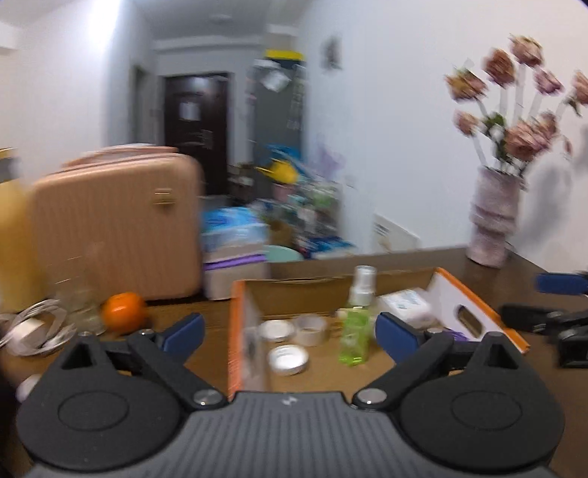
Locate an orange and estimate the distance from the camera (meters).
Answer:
(124,311), 0.336 meters

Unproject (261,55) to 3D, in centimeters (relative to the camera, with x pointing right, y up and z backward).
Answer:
(-52.1, 296.0, -382.7)

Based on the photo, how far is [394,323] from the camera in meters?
0.120

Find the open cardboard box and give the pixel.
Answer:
(477, 300)

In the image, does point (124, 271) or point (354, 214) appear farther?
point (354, 214)

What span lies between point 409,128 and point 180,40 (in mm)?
4003

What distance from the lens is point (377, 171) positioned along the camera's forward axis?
1.542 m

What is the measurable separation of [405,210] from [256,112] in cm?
204.9

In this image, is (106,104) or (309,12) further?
(309,12)

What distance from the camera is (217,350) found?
13.40 inches

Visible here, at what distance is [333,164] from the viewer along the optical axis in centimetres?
218.1

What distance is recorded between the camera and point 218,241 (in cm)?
43.4

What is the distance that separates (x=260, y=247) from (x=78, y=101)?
2.624 meters

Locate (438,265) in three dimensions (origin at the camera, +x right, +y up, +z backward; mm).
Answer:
(337, -60, -596)

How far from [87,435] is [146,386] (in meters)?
0.023

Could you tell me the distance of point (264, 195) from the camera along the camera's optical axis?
3.047 meters

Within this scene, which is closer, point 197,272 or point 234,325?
point 234,325

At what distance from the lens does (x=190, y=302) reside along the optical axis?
0.444 meters

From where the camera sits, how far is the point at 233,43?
3551 mm
